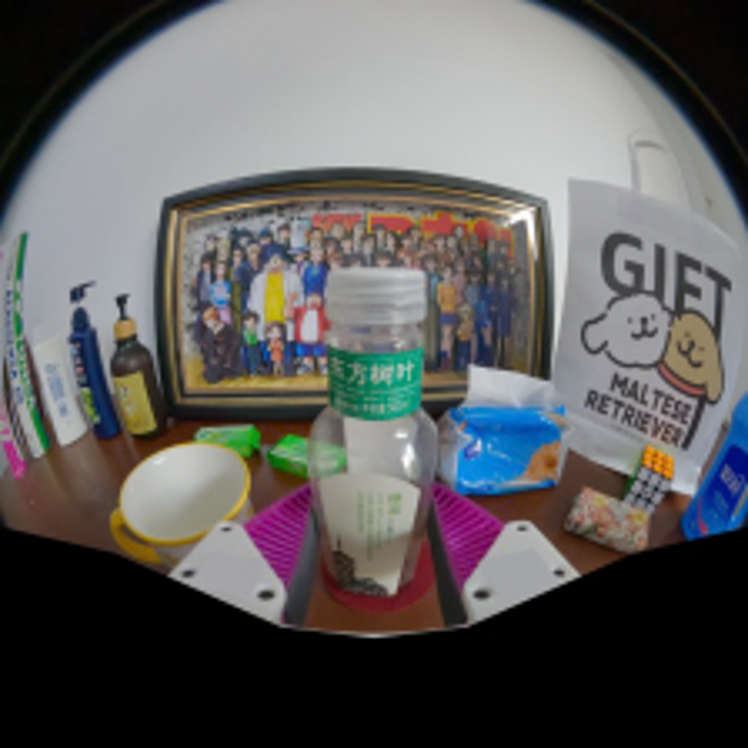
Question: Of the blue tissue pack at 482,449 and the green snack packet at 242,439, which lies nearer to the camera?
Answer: The blue tissue pack.

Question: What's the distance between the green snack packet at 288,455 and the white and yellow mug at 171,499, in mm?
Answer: 138 millimetres.

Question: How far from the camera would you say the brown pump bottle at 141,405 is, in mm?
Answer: 291 millimetres.

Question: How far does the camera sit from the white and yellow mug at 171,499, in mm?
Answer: 164 millimetres.

